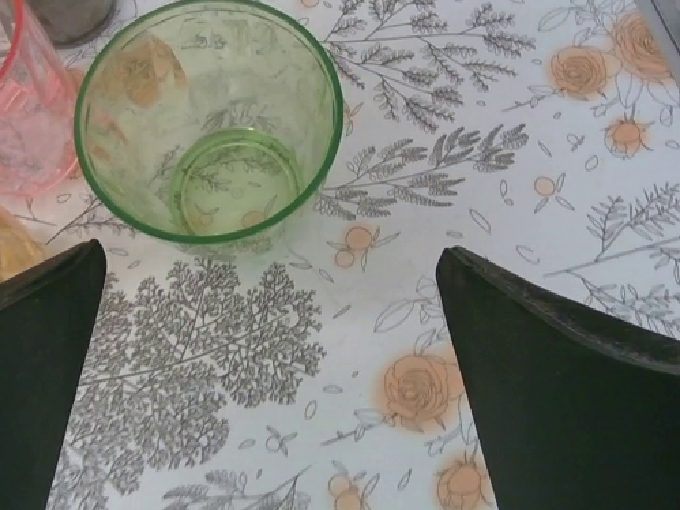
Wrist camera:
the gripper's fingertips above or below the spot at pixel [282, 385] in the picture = above
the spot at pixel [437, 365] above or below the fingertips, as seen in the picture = below
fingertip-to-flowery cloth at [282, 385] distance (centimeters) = 10
